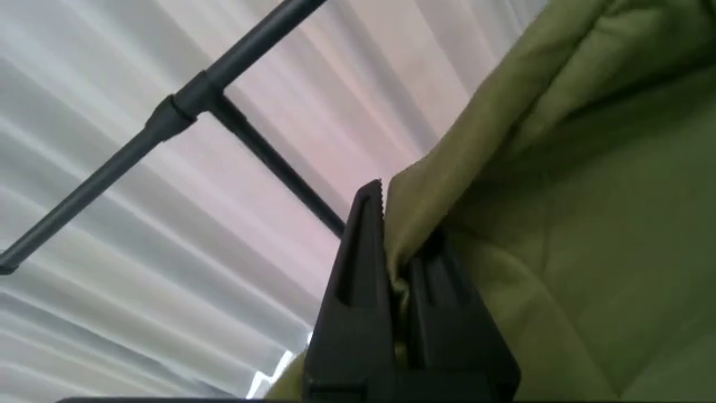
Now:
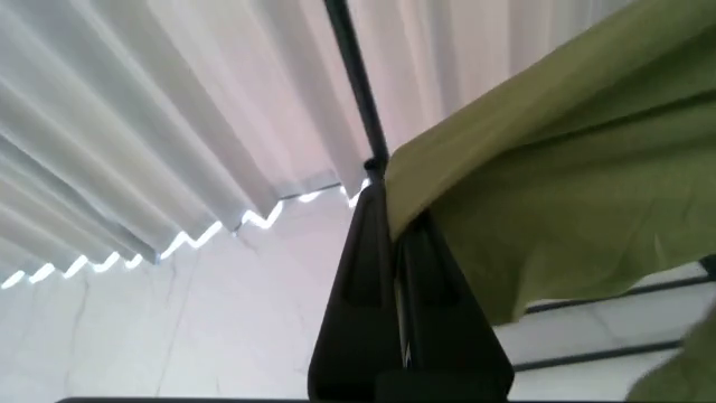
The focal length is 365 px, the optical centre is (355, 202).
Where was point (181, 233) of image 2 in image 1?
[257, 373]
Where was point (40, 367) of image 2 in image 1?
out of view
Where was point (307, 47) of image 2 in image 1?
[314, 181]
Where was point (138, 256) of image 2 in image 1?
out of view
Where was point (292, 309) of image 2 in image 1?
out of view
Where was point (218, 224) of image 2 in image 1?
[288, 354]
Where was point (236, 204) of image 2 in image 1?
[297, 330]
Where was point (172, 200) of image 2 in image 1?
[241, 344]
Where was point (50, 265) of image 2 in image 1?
out of view
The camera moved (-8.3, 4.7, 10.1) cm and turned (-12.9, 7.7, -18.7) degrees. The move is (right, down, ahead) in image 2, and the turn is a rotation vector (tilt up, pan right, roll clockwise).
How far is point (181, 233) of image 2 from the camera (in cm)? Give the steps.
Same point in image 1: (257, 373)
Lens distortion: small
Without the rotation = (257, 373) rotated by (12.9, -7.7, 18.7) degrees = (174, 242)
Disparity in y = 242 - 233 = 9 px, too small to triangulate
Depth by eye ~ 156.9 cm
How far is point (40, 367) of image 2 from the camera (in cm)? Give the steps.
Same point in image 1: out of view, so can't triangulate
Depth by eye ~ 139.2 cm
